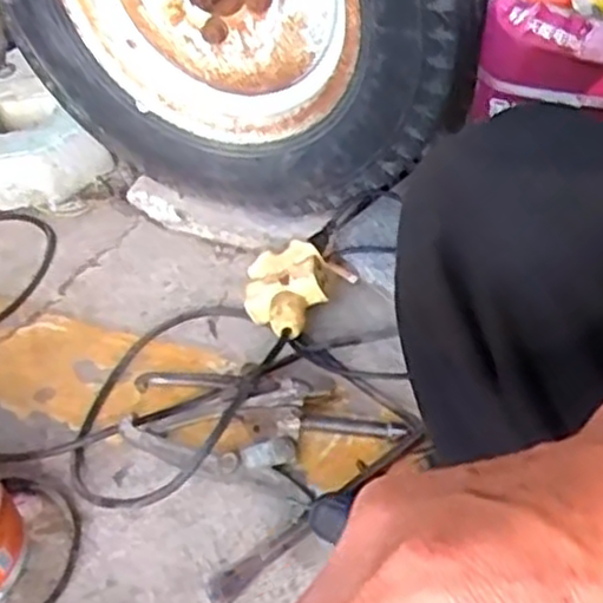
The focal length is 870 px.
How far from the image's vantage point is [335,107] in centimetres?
85.1

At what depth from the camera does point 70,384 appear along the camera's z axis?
0.880 meters

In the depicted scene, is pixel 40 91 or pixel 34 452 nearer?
pixel 34 452

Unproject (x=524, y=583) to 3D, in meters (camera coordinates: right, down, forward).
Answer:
(0.050, 0.062, 0.197)

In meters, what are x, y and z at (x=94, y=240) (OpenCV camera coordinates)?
(-0.234, -0.072, 1.018)

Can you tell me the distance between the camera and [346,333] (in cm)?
89.3

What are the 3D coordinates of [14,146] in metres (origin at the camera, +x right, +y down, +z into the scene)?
(-0.326, -0.179, 1.015)

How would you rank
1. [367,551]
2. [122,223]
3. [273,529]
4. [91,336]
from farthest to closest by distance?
[122,223]
[91,336]
[273,529]
[367,551]

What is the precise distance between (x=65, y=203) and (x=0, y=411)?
11.42 inches

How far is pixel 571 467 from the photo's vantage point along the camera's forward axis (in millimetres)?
226

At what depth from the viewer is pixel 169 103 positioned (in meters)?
0.943

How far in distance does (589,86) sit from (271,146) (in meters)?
0.335

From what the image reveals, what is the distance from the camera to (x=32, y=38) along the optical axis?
92.1 cm

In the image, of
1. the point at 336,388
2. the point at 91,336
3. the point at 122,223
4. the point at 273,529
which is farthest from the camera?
the point at 122,223

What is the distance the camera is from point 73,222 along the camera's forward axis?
3.418 feet

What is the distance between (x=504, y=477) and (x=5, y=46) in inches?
44.88

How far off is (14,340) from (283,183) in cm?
31.7

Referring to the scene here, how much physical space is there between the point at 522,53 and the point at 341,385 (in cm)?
35.0

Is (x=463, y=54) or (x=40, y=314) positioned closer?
(x=463, y=54)

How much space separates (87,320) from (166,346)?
0.099 metres

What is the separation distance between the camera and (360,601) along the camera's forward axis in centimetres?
20.0

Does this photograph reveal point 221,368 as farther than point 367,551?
Yes

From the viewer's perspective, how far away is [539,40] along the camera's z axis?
0.729 meters
